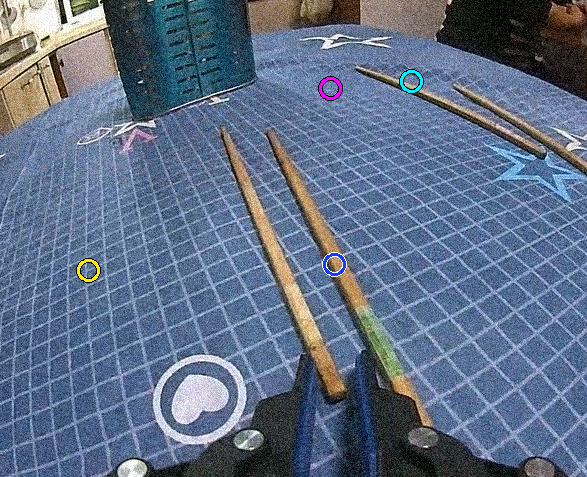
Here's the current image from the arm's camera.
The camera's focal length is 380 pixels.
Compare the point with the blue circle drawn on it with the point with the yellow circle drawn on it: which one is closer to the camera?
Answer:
the point with the blue circle drawn on it
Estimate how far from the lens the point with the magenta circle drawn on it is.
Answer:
around 34.4 centimetres
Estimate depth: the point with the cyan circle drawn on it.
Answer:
around 34.4 centimetres
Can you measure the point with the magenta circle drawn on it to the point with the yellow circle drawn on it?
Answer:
around 26.8 centimetres
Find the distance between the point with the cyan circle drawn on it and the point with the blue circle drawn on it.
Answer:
around 26.9 centimetres
